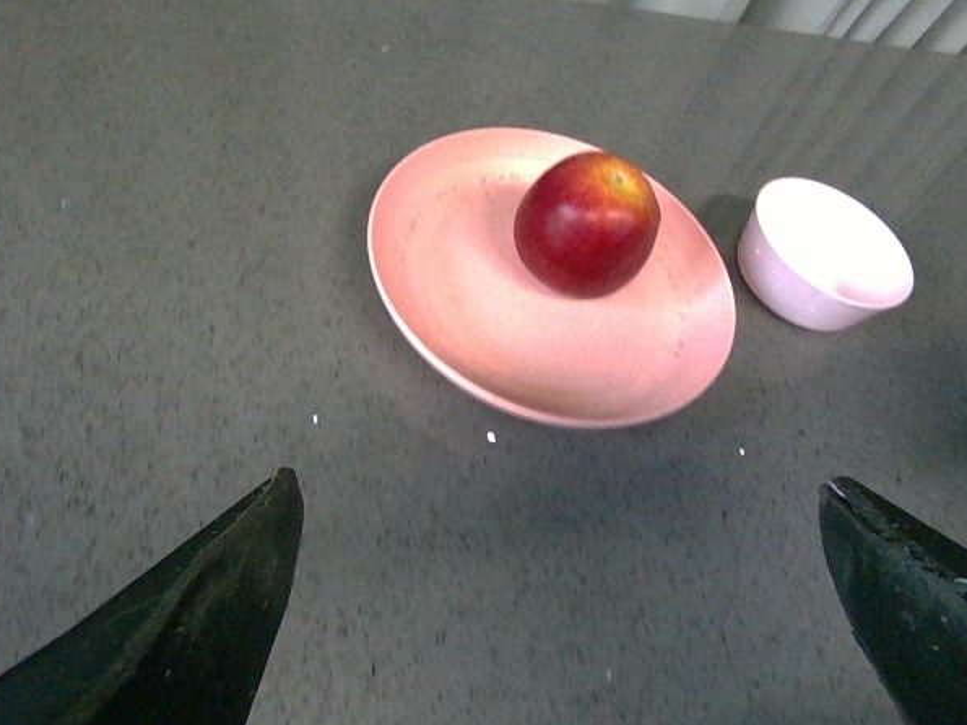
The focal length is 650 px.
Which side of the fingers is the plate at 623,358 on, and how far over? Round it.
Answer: 6 cm right, roughly.
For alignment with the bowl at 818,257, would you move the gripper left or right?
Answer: Right!
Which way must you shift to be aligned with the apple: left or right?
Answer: Right.
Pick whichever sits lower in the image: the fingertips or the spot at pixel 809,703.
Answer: In the image, the spot at pixel 809,703 appears lower than the fingertips.
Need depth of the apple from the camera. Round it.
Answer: The camera is 35 cm from the apple.
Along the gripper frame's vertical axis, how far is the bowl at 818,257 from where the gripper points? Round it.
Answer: The gripper should go 10 cm down.
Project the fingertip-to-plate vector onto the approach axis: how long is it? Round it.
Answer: Estimated 24 cm.
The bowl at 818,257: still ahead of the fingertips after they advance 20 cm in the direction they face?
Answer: yep
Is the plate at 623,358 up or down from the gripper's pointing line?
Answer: Move the gripper down.
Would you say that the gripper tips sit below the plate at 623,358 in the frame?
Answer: Yep.
